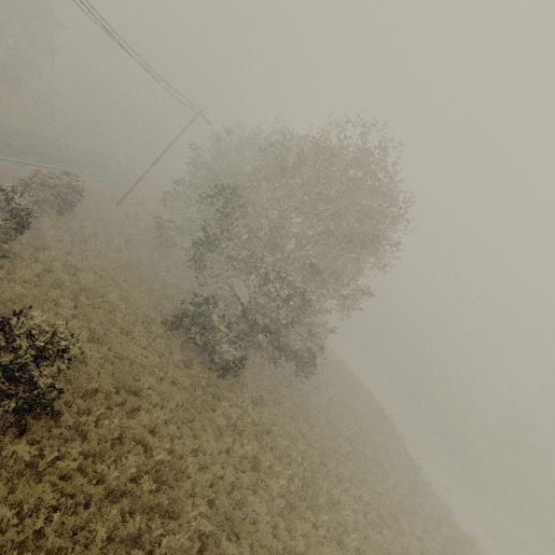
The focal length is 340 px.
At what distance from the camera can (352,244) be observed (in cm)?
1713

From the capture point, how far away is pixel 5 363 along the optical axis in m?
8.53

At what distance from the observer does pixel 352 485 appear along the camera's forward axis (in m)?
18.4

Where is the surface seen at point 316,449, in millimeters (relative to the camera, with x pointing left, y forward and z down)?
(-2094, 18937, 9338)

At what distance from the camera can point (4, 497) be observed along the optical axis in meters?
7.97

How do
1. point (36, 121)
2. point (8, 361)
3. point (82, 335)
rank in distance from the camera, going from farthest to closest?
point (36, 121) > point (82, 335) > point (8, 361)

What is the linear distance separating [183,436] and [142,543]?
405 centimetres

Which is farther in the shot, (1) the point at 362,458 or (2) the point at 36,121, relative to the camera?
(2) the point at 36,121

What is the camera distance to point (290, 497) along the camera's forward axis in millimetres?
13946

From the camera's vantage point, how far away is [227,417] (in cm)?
1601

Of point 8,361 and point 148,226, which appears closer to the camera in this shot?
point 8,361

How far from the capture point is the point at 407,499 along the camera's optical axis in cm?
2020

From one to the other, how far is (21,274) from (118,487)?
996cm

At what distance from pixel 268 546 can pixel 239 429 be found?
192 inches

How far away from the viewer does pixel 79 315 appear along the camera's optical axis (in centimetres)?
1506

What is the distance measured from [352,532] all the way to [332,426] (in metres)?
8.38

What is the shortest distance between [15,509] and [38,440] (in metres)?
1.66

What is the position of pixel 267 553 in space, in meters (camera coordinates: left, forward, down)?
(0.32, 11.15, 8.78)

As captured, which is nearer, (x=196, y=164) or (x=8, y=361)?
(x=8, y=361)

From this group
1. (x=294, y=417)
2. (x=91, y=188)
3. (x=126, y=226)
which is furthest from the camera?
(x=91, y=188)

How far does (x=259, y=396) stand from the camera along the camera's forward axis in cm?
1878

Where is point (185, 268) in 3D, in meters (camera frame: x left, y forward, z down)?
(7.82, 29.26, -0.78)
